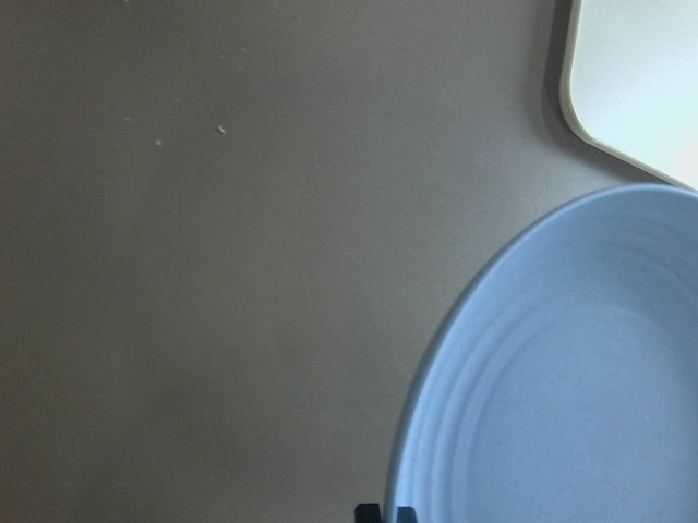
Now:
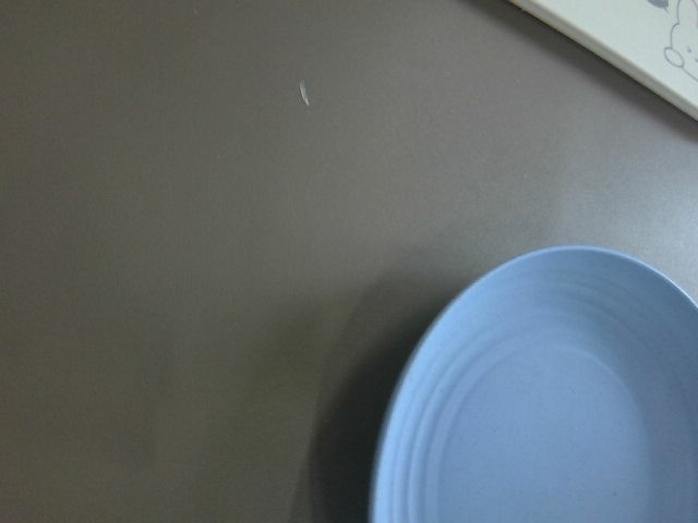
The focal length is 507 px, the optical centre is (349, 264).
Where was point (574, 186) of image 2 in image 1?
hidden
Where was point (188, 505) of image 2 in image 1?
out of view
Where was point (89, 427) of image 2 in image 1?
out of view
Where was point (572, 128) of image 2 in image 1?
hidden
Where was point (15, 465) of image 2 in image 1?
out of view
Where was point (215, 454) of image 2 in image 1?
out of view
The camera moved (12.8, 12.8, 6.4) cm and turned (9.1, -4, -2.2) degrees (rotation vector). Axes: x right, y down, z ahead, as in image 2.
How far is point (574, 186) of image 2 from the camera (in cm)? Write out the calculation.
In image 1: hidden, so can't triangulate
Estimated depth ≈ 29.0 cm
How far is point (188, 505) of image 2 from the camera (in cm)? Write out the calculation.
In image 1: out of view, so can't triangulate
Estimated depth ≈ 18.6 cm
